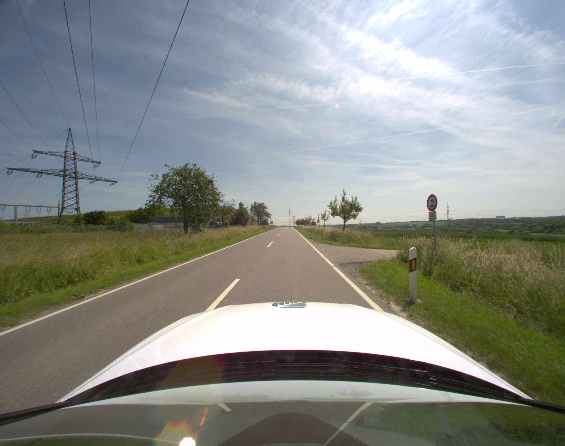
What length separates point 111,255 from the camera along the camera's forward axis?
849 cm

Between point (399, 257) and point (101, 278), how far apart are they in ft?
34.2

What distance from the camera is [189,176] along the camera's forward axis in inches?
647

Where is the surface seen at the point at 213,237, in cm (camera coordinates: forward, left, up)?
(1825, 628, -131)

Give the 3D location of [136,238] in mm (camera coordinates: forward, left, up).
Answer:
(11642, 8260, -889)

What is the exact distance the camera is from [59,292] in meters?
5.21

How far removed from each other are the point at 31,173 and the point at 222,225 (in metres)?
46.4

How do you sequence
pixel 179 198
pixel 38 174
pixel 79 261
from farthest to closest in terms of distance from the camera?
pixel 38 174, pixel 179 198, pixel 79 261

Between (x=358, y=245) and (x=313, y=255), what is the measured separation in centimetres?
626

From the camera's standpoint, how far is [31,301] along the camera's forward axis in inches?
177

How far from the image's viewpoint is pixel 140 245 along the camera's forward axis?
383 inches

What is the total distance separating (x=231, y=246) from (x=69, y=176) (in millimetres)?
54614

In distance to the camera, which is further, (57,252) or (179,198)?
(179,198)

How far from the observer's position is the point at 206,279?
233 inches

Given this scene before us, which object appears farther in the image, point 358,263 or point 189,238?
point 189,238

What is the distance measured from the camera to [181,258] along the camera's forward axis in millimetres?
10105

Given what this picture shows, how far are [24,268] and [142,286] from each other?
2.99 metres

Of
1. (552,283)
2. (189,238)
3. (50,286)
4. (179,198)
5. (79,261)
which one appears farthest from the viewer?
(179,198)

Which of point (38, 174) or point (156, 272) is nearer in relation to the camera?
point (156, 272)

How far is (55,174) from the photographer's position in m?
44.9

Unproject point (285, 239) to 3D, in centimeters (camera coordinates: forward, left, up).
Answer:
(2050, 12, -170)

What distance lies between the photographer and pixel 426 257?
279 inches

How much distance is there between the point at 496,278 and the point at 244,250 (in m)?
11.0
